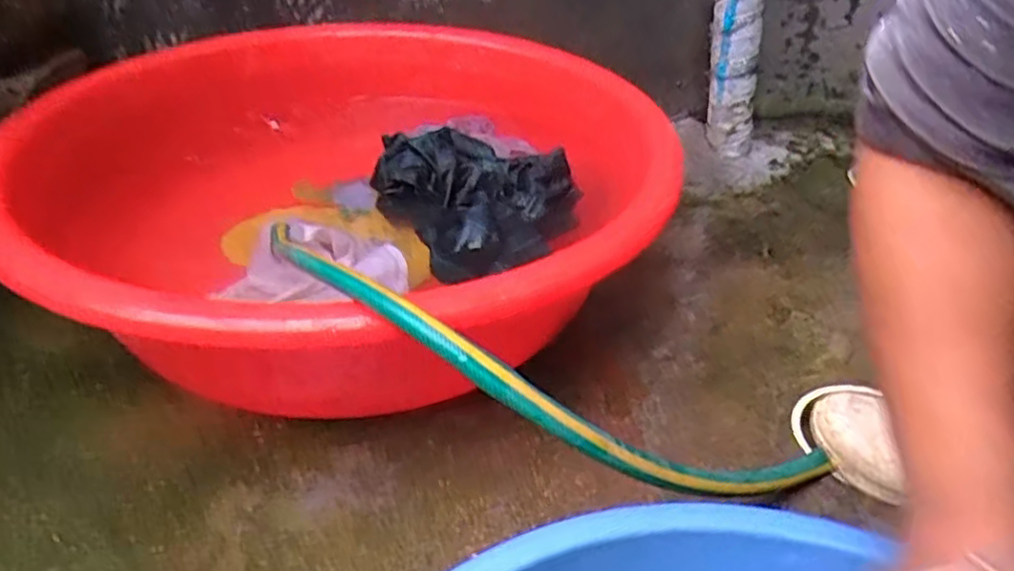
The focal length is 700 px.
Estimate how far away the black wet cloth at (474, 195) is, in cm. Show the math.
Edge pixels: (375, 201), (578, 199)
Actual size ≈ 19.2 cm
Apparent size = √((578 - 375)² + (201 - 199)²) = 203 px
Distance = focal length × actual size / apparent size = 700 × 19.2 / 203 = 66.2 cm
